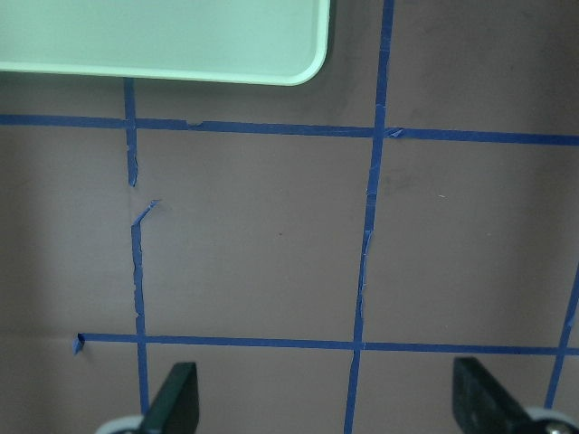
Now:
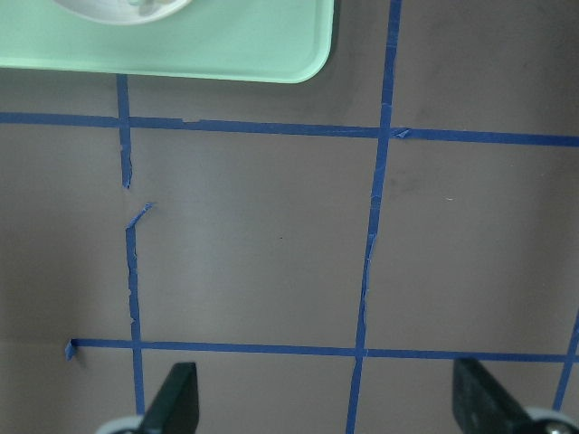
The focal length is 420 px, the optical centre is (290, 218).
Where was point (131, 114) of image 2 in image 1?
[138, 116]
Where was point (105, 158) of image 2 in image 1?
[112, 158]
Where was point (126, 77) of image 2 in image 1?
[132, 80]
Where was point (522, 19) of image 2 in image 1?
[508, 24]
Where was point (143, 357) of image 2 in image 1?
[147, 351]
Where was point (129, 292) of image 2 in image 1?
[134, 287]
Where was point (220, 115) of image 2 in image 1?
[222, 116]
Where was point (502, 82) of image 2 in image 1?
[490, 84]
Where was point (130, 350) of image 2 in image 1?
[135, 344]
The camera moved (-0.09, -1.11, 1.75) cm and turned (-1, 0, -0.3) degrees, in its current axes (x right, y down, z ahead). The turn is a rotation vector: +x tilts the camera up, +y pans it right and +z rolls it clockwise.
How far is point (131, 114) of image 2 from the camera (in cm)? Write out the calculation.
Same point in image 1: (138, 116)
Lens distortion: small
Corrected for the turn = (138, 116) rotated by (1, 0, 0.3) degrees = (138, 107)
Parallax in x = 138 - 131 = 7 px, too small to triangulate
Estimated depth ≈ 39.1 cm
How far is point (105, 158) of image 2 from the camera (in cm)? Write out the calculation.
Same point in image 1: (112, 158)
Lens distortion: small
Corrected for the turn = (112, 158) rotated by (1, 0, 0.3) degrees = (112, 150)
Parallax in y = 150 - 158 = -8 px, too small to triangulate
Estimated depth ≈ 40.2 cm
